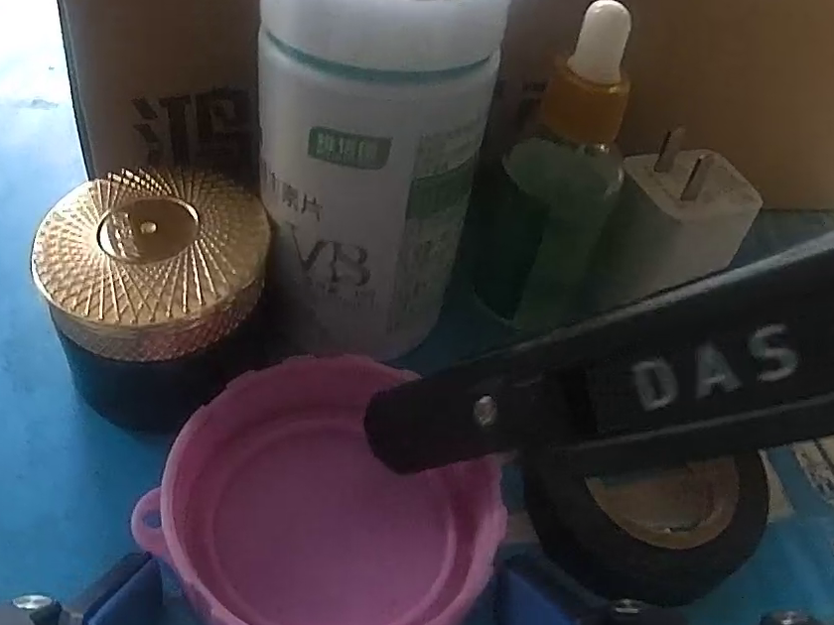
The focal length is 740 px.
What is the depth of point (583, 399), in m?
0.099
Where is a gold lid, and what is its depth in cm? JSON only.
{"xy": [151, 274], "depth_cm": 15.7}
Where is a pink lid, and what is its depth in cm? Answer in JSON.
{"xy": [321, 541], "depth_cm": 13.6}
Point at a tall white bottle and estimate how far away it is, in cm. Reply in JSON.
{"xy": [380, 155], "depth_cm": 13.8}
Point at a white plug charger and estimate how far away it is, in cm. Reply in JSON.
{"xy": [684, 214], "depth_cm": 17.8}
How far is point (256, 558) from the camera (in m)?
0.134
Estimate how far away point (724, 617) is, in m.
0.156
